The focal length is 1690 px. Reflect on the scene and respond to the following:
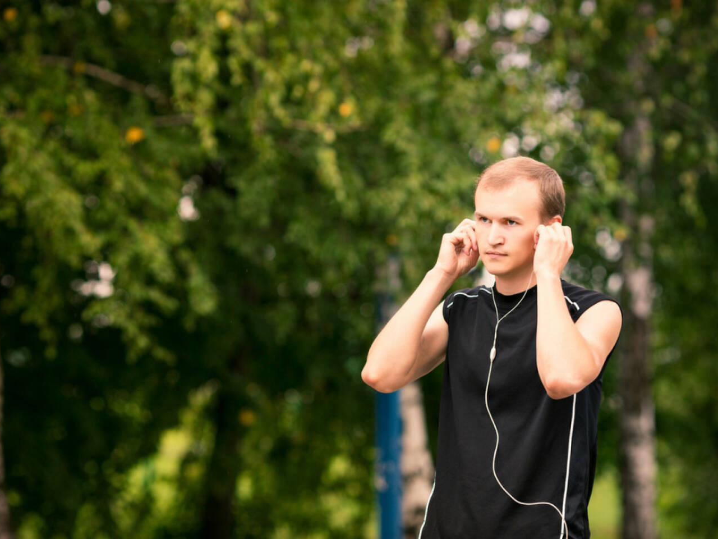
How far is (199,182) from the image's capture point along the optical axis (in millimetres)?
14110

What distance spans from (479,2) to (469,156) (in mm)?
1056

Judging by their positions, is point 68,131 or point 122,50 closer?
point 68,131

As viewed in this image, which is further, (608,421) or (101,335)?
(608,421)

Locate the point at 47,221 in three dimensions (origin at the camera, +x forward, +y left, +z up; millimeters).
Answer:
(8736, 1611, 248)

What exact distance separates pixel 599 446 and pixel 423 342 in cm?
1376

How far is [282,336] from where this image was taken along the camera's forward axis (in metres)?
13.1

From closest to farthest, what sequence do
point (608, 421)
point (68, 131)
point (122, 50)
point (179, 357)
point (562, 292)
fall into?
point (562, 292) < point (68, 131) < point (122, 50) < point (179, 357) < point (608, 421)

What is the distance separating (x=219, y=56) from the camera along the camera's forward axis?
37.2 ft

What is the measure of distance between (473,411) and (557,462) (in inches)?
11.0

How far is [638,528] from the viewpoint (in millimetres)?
15602

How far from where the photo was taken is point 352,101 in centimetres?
945

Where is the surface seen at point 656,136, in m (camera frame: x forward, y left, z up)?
(13.49, -2.38, 1.07)

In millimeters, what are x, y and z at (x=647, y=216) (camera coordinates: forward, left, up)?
(14095, -2413, 443)

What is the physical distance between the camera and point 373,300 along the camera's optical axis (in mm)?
14695

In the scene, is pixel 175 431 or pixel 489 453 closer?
pixel 489 453

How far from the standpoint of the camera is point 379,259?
35.7 feet

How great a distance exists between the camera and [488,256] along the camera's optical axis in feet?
12.5

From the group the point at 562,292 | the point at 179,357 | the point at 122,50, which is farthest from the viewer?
the point at 179,357

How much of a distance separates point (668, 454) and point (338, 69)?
10767 mm

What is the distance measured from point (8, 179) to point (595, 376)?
5.47 meters

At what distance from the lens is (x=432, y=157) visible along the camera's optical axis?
1017cm

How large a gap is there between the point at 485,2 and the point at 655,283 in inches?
242
